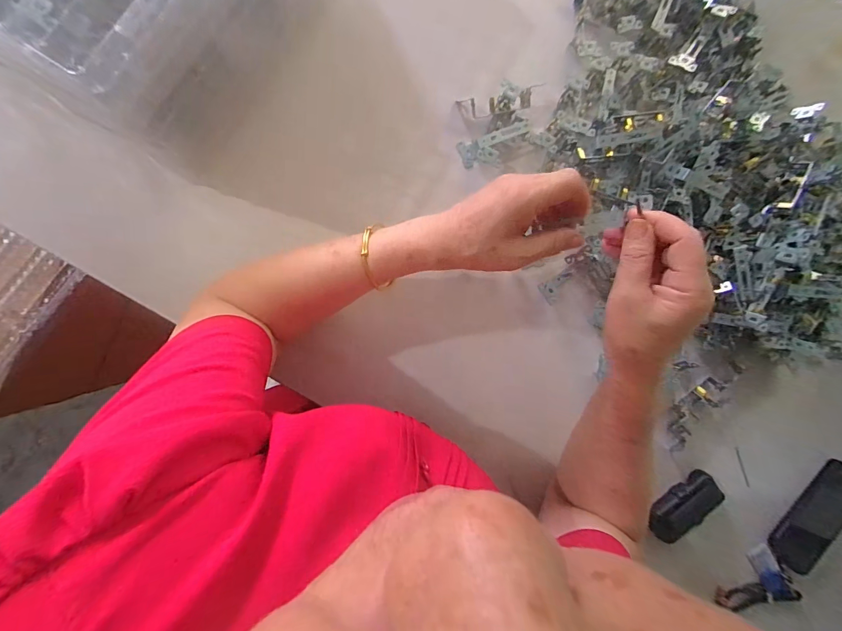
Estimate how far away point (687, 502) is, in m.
0.494
